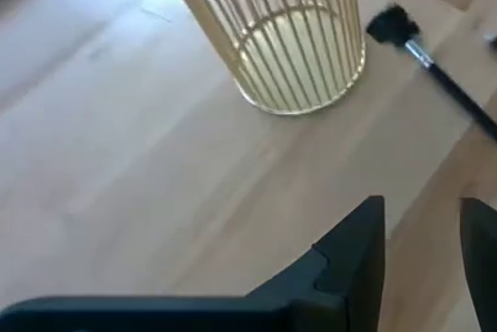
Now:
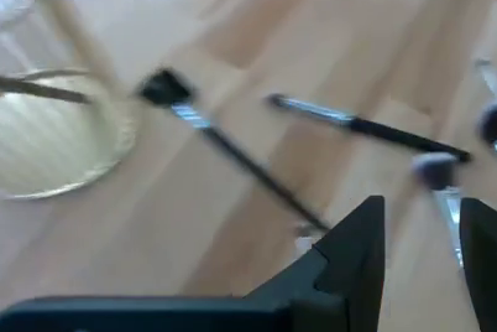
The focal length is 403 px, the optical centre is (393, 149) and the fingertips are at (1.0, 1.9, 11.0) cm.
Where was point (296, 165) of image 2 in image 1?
out of view
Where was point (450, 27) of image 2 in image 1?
out of view
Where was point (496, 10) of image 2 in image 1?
out of view
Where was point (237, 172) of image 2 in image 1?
[457, 112]
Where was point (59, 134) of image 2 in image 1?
[308, 62]
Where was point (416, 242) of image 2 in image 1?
out of view
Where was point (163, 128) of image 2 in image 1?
[390, 62]
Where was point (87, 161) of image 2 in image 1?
[326, 88]
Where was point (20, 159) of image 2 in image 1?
[276, 81]
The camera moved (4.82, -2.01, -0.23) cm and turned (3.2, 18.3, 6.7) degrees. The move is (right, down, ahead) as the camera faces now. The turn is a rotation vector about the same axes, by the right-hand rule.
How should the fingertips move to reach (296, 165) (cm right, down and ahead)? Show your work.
Match in image 1: out of view, so can't triangulate
Estimated depth ≈ 22.7 cm
Right of the camera = (x - centre x) * depth / focal length = (296 - 393) * 22.7 / 403 = -5.5 cm
Down from the camera = (y - centre y) * depth / focal length = (165 - 149) * 22.7 / 403 = 0.9 cm
From the fingertips = (right, down, depth) - fingertips = (-5.5, 0.9, 22.7) - (1.0, 1.9, 11.0) = (-6.5, -1.0, 11.7) cm
If I closed now, would that point be between the fingertips? no
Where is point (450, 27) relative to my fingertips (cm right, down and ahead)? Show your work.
Match in image 1: out of view, so can't triangulate
Estimated depth ≈ 30.5 cm
Right of the camera = (x - centre x) * depth / focal length = (450 - 393) * 30.5 / 403 = 4.3 cm
Down from the camera = (y - centre y) * depth / focal length = (27 - 149) * 30.5 / 403 = -9.2 cm
From the fingertips = (right, down, depth) - fingertips = (4.3, -9.2, 30.5) - (1.0, 1.9, 11.0) = (3.3, -11.1, 19.5) cm
If I closed now, would that point be between the fingertips? no
